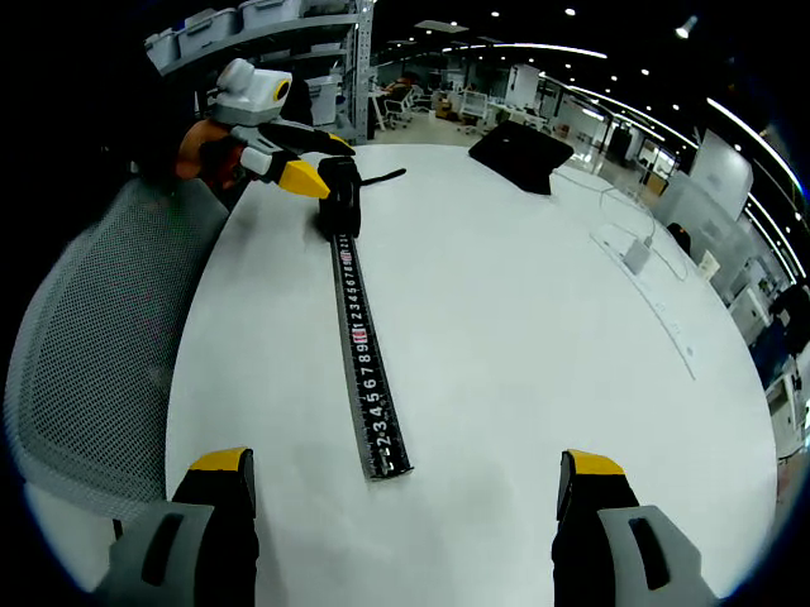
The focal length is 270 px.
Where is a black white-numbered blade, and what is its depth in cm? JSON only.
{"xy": [381, 443], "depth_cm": 14.8}
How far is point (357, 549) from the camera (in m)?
0.116
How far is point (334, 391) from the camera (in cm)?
18.0
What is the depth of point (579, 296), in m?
0.264
